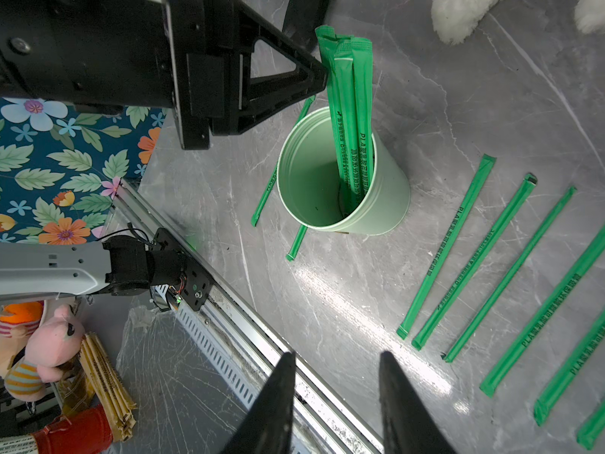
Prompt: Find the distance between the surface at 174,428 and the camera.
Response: 0.541 m.

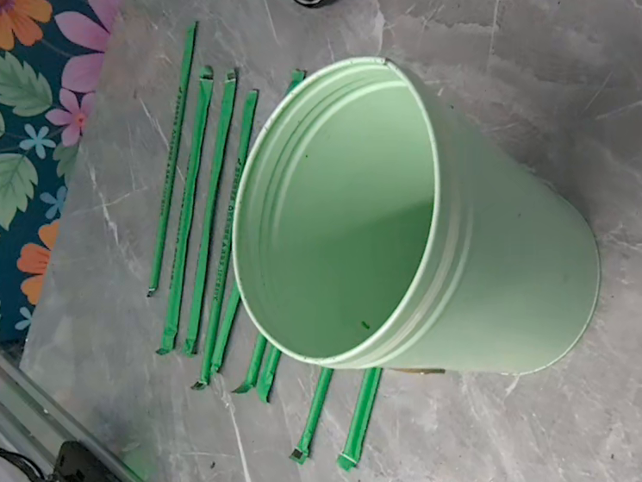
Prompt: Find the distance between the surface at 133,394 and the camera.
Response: 0.580 m.

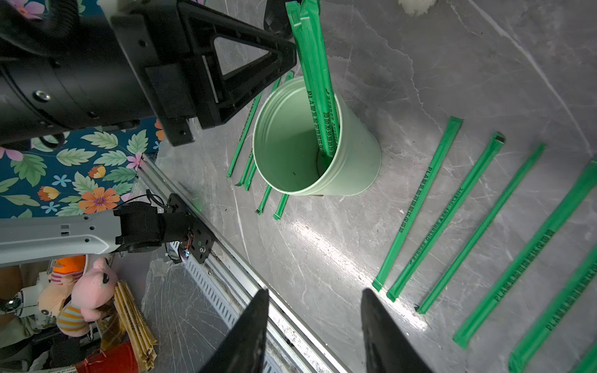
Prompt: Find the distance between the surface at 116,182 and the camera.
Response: 0.656 m.

